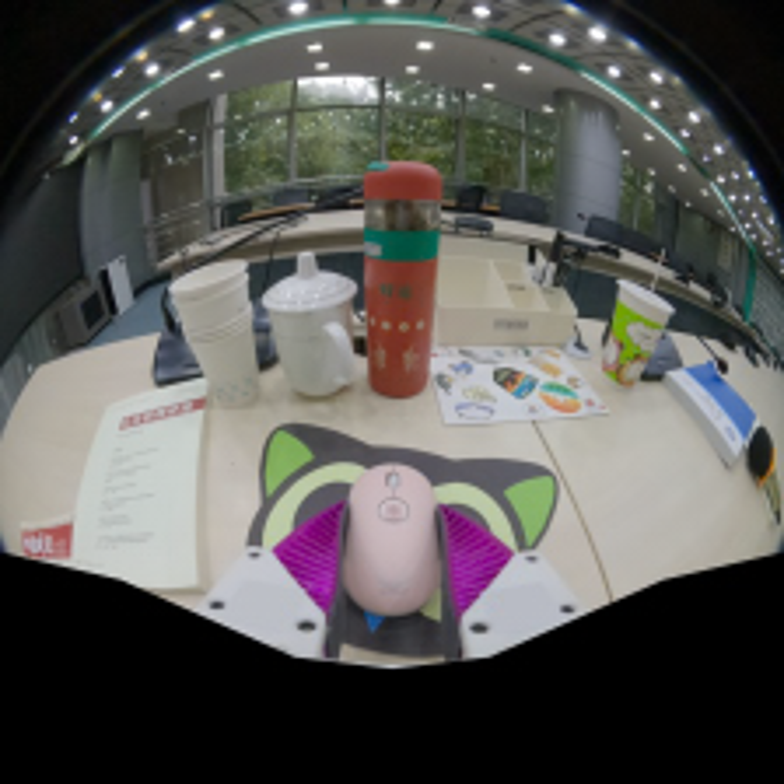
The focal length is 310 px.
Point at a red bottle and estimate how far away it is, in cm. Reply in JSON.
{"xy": [400, 197], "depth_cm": 19.7}
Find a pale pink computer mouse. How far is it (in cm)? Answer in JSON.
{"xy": [390, 558], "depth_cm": 12.6}
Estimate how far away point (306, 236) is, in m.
1.22
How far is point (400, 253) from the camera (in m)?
0.22
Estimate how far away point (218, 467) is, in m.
0.23
